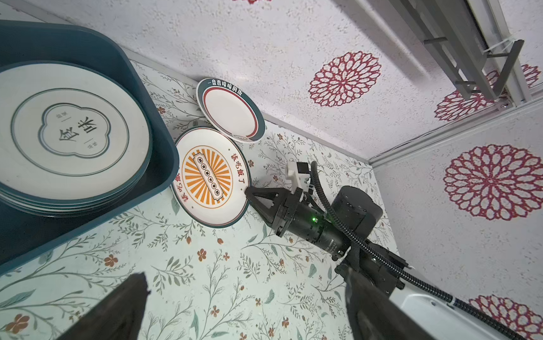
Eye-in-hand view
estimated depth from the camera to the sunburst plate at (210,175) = 39 centimeters
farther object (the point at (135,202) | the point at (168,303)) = the point at (168,303)
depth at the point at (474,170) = 74 centimeters
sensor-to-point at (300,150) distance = 62 centimeters
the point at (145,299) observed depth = 9 centimeters
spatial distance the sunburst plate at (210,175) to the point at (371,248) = 29 centimeters
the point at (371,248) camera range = 35 centimeters
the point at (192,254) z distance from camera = 33 centimeters
